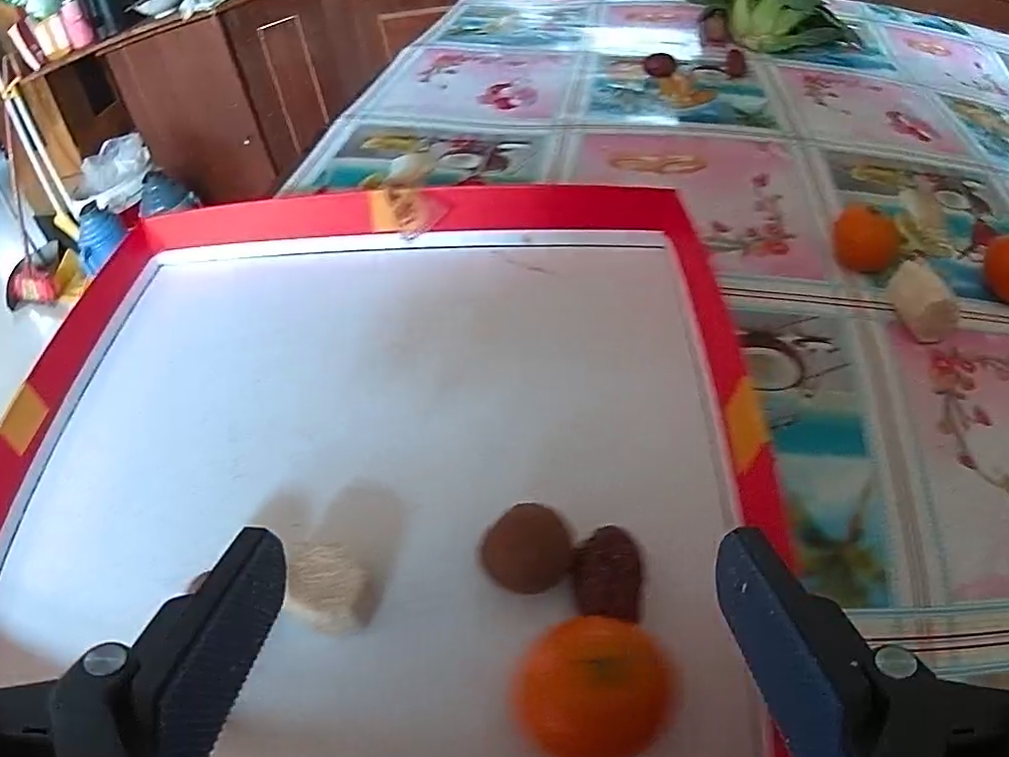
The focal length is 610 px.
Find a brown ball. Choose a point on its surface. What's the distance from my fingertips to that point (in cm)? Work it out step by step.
Where the fingertips would meet: at (497, 532), depth ≈ 13.1 cm
Brown ball: at (523, 550), depth ≈ 14.3 cm
Ahead = object depth - fingertip depth = 14.3 - 13.1 = 1.2 cm
Right of the fingertips ≈ 0.6 cm
Down from the fingertips ≈ 0.8 cm
Distance = sqrt(ahead^2 + right^2 + down^2) = sqrt(1.2^2 + 0.6^2 + 0.8^2) = 1.6 cm
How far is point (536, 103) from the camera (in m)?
0.379
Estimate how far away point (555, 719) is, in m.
0.107
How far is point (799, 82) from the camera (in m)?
0.380
